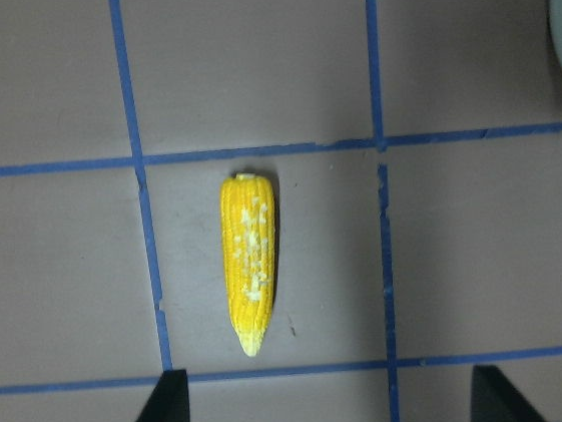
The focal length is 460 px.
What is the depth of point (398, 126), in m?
0.454
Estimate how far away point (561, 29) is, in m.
0.381
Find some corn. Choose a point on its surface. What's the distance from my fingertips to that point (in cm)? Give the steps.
Where the fingertips would meet: pixel (326, 378), depth ~ 16.0 cm
Corn: pixel (245, 192), depth ~ 42.7 cm
Forward = object depth - fingertip depth = 42.7 - 16.0 = 26.7 cm
Right of the fingertips ~ -5.4 cm
Down from the fingertips ~ -7.4 cm
Distance = sqrt(forward**2 + right**2 + down**2) = sqrt(26.7**2 + (-5.4)**2 + (-7.4)**2) = 28.2 cm
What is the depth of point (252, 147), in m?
0.458
